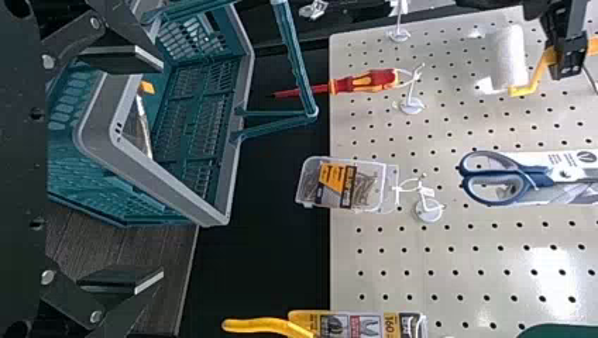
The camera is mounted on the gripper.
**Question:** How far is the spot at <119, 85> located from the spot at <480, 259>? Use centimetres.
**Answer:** Taking depth into account, the spot at <119, 85> and the spot at <480, 259> are 42.5 cm apart.

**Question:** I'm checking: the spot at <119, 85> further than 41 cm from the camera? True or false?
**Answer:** False

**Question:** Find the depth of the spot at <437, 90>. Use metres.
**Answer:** Relative to the camera, the spot at <437, 90> sits at a depth of 0.507 m.

